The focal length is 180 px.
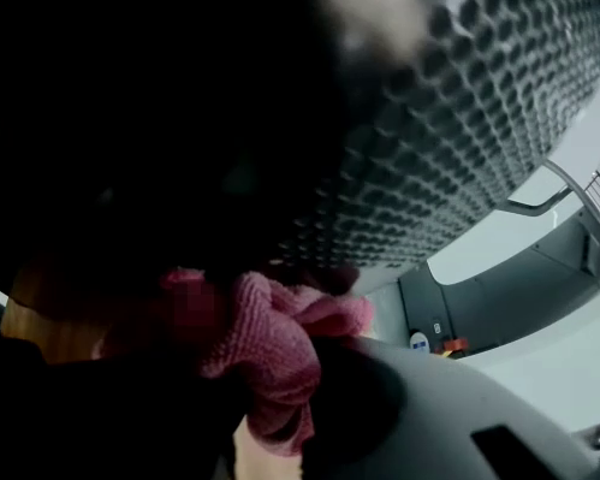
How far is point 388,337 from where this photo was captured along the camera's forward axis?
867 millimetres

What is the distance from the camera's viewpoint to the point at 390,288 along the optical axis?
105.0 cm

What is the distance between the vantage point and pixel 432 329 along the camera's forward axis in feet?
2.510

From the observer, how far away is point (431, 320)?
2.590 ft

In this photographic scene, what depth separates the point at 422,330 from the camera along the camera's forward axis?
81.4 centimetres

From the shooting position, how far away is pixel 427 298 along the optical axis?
85.1 centimetres

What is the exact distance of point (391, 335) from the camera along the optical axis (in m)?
0.877

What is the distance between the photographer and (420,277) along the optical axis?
930 millimetres
